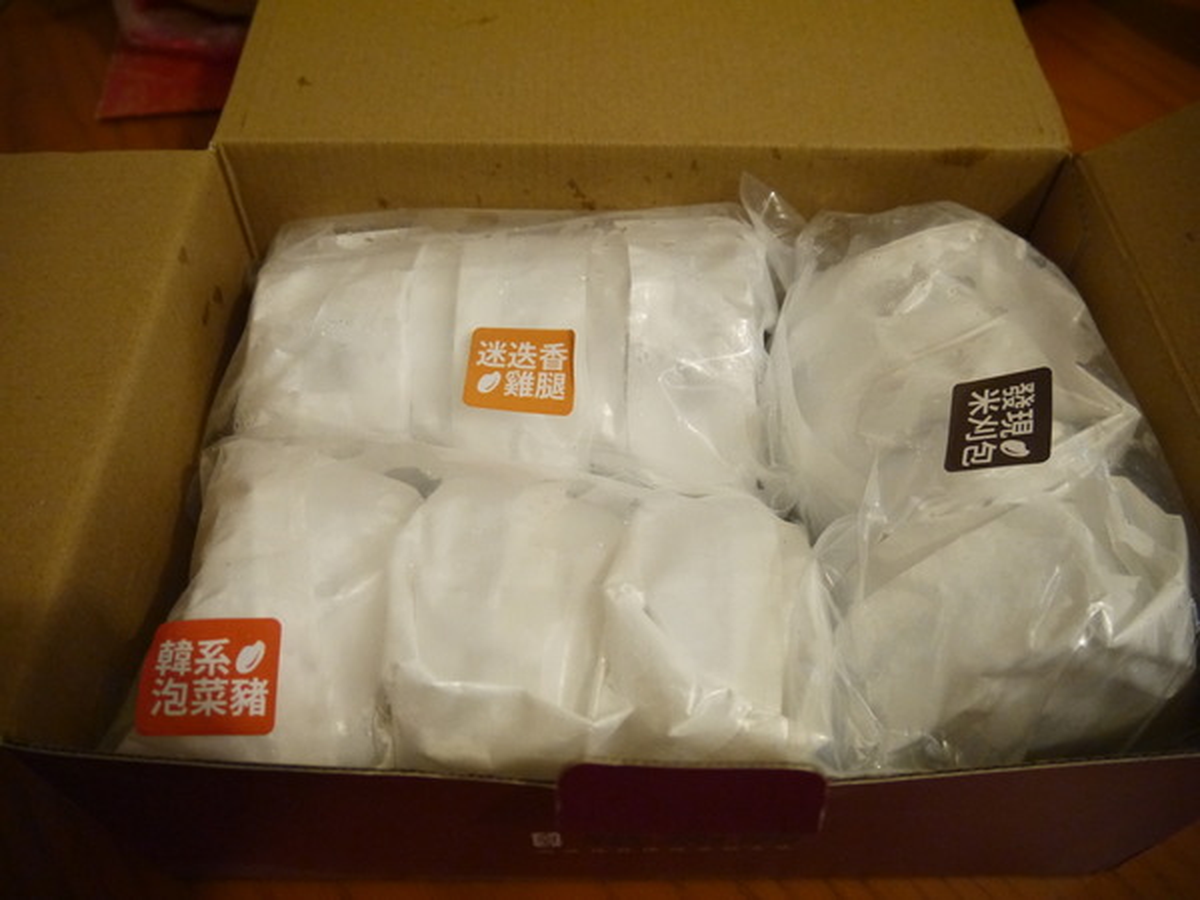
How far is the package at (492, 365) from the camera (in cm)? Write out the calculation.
Opposite edges: (248, 315), (764, 351)
Real span ~ 16.2 cm
Span in the image = sqrt((764 - 248)**2 + (351 - 315)**2) = 517 px
Focal length ~ 970 px
Depth = focal length * real span / span in the image = 970 * 16.2 / 517 = 30.4 cm
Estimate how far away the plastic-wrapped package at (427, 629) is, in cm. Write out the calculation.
Opposite edges: (181, 598), (806, 629)
Real span ~ 16.7 cm
Span in the image = sqrt((806 - 181)**2 + (629 - 598)**2) = 626 px
Depth = focal length * real span / span in the image = 970 * 16.7 / 626 = 25.9 cm
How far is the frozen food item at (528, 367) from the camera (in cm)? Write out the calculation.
Opposite edges: (250, 310), (766, 354)
Real span ~ 16.2 cm
Span in the image = sqrt((766 - 250)**2 + (354 - 310)**2) = 518 px
Depth = focal length * real span / span in the image = 970 * 16.2 / 518 = 30.3 cm
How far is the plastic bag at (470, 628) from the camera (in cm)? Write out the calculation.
Opposite edges: (152, 646), (820, 683)
Real span ~ 17.8 cm
Span in the image = sqrt((820 - 152)**2 + (683 - 646)**2) = 669 px
Depth = focal length * real span / span in the image = 970 * 17.8 / 669 = 25.8 cm
